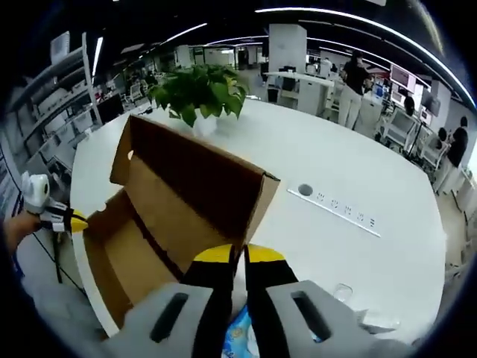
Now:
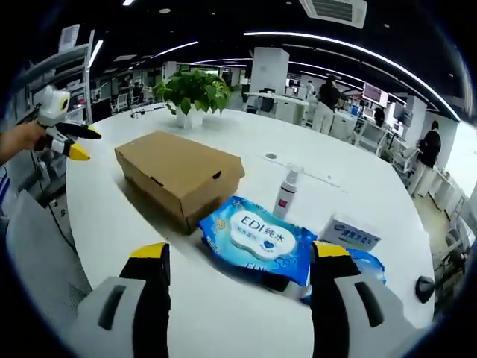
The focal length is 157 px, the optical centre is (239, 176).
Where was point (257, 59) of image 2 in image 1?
[273, 36]
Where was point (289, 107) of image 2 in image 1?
[313, 88]
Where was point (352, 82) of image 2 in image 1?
[376, 61]
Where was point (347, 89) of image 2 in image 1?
[370, 67]
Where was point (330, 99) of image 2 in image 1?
[357, 81]
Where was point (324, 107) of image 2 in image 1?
[351, 91]
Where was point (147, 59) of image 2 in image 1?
[156, 46]
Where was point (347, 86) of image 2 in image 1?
[371, 64]
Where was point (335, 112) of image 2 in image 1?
[362, 96]
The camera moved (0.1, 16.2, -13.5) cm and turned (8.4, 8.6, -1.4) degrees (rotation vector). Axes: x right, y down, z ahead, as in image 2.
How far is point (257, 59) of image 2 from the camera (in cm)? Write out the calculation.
Match in image 1: (273, 36)
Lens distortion: too large to triangulate
Depth: about 446.0 cm
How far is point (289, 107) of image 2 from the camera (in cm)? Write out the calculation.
Match in image 1: (313, 88)
Lens distortion: too large to triangulate
Depth: about 278.3 cm
